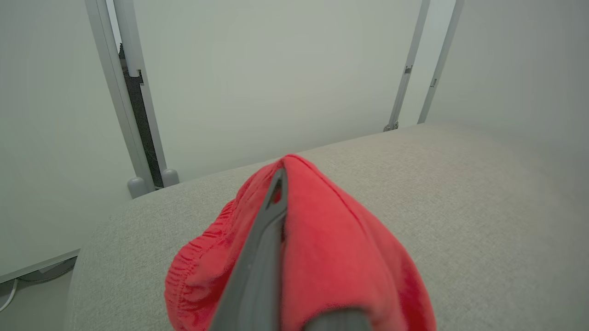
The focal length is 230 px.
Q: What's the difference between how far the point at x=446, y=53 is and how far the point at x=180, y=301 is from the camera?
A: My estimate is 77.8 cm.
Q: Please verify whether the lens is less than 30 cm from the point at x=247, y=43. Yes or no?
A: No.
Q: distance camera the point at x=483, y=139
A: It's about 60.5 cm away.
Q: What distance is there between the point at x=446, y=53 and the point at x=483, y=139?
A: roughly 50.1 cm
Q: Say which is more distant from the camera: the point at x=477, y=216 or the point at x=52, y=199.
A: I'd go with the point at x=52, y=199.
Q: Estimate the real-world distance between the point at x=52, y=199 and the point at x=180, y=301.
A: I get 59.2 cm.
Q: Guess how far the point at x=118, y=85 is from the lens.
A: 46.5 cm.
